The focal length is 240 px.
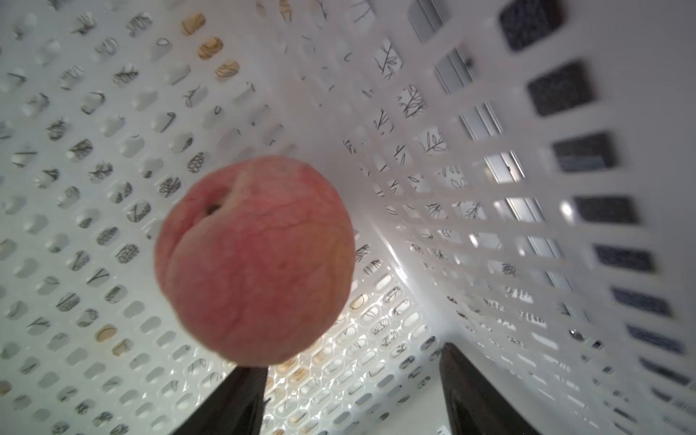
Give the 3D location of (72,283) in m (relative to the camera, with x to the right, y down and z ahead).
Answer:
(-0.121, 0.026, 0.106)

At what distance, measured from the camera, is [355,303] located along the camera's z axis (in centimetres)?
12.9

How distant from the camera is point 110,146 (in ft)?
0.326

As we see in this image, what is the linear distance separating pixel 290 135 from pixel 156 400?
13.8 centimetres

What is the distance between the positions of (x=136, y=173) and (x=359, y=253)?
4.07 inches

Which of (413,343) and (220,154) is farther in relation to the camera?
(413,343)

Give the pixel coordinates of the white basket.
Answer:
[470,113]

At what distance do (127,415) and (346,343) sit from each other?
0.112 meters

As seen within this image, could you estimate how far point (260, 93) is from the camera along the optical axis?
0.104 m

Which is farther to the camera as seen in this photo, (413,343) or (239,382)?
(413,343)

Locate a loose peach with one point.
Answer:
(256, 260)

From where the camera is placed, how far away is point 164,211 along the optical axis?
0.351ft

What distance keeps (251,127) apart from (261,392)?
99 mm

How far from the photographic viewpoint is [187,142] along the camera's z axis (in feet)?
0.340

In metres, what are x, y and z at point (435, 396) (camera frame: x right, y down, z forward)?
(0.045, 0.088, 0.130)

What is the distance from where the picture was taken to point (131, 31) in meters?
0.094

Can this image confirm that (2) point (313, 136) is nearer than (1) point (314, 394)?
Yes

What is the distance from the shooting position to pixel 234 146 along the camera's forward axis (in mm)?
107

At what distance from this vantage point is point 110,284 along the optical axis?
0.108 meters
